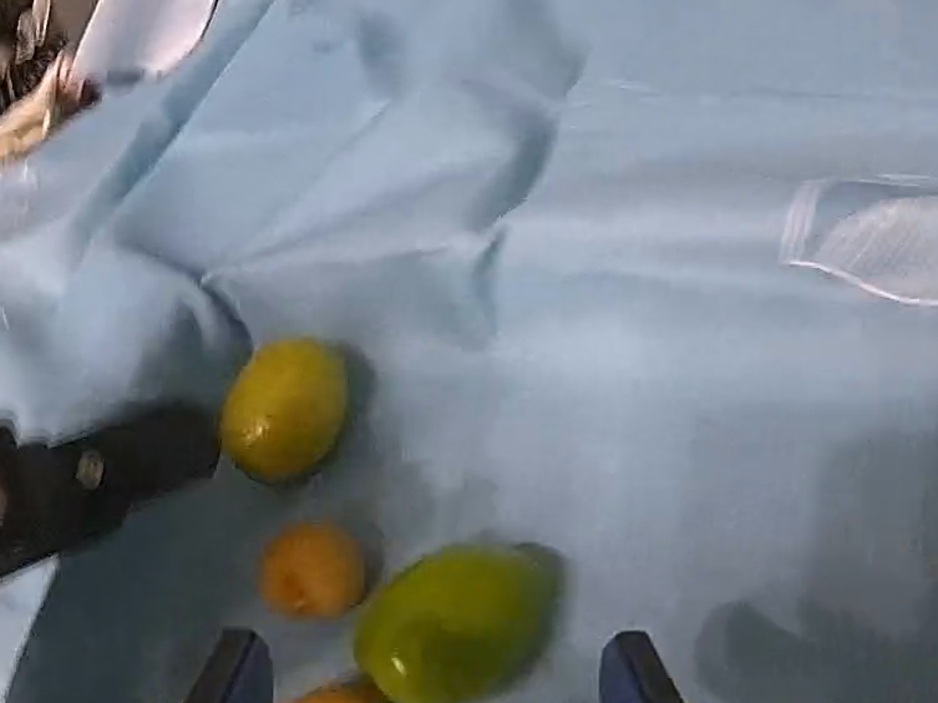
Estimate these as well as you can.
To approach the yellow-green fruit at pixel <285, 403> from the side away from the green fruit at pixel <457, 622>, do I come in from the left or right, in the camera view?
Left
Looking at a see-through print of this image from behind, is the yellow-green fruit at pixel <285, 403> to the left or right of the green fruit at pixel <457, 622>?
Right
